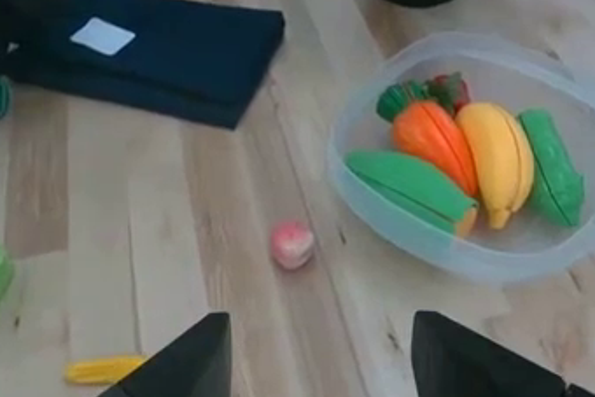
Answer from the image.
To extend this photo's scene beyond the gripper, continuing away from the yellow banana, should I add canvas on the left or right edge?
[1] right
[2] left
2
If every pixel's x were replaced by width minus x, which side would the yellow banana land on, left or right?
[1] right
[2] left
2
